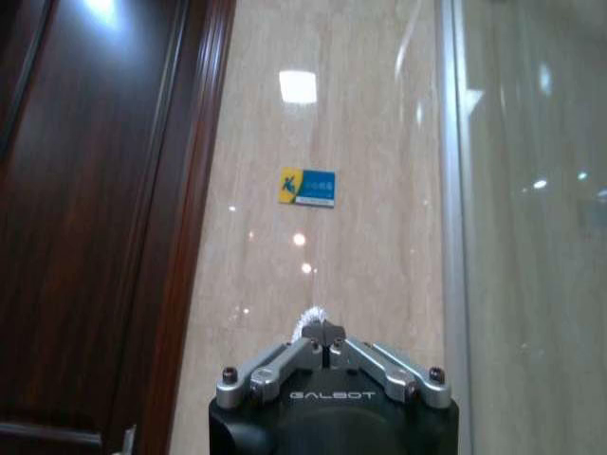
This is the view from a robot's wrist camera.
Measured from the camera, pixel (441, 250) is 24.9 inches away.
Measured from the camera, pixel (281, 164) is 27.1 inches away.
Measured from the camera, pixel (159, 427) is 21.8 inches away.
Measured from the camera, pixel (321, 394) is 5.2 inches away.
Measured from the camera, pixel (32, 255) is 29.9 inches away.
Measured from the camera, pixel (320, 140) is 27.5 inches away.
